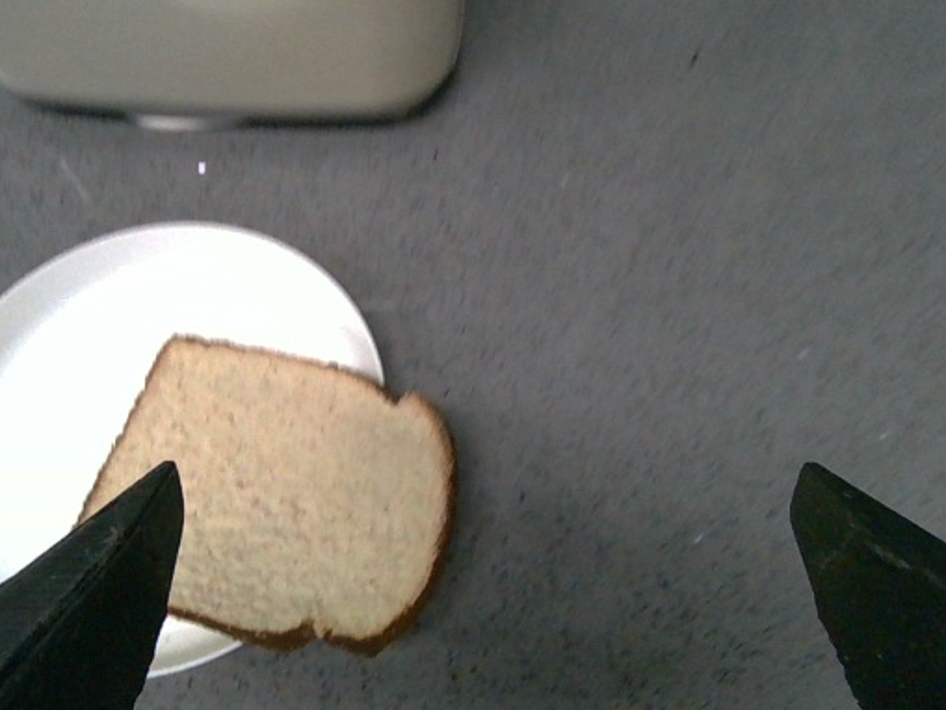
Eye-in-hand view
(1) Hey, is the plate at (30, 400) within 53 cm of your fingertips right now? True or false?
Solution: True
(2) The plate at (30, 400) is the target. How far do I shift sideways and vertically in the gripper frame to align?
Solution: Left by 17.1 cm / down by 11.7 cm
